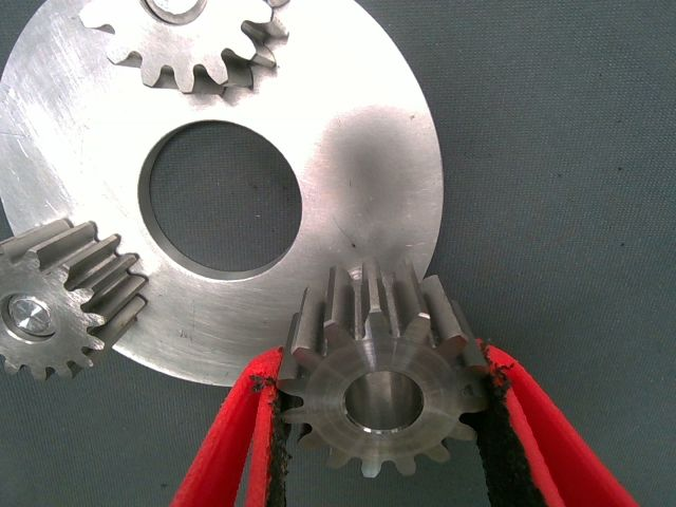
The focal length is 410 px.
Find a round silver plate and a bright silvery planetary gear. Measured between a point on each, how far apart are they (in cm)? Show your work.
Round silver plate: at (341, 106), depth ≈ 11.1 cm
Bright silvery planetary gear: at (383, 364), depth ≈ 7.7 cm
Offset in the image plane ≈ 6.2 cm
Depth offset = 11.1 − 7.7 = 3.4 cm
Straight-line distance = √(offset in the image plane² + depth offset²) = √(6.2² + 3.4²) = 7.1 cm
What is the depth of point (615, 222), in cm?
12.9
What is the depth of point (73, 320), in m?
0.105
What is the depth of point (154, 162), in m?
0.122
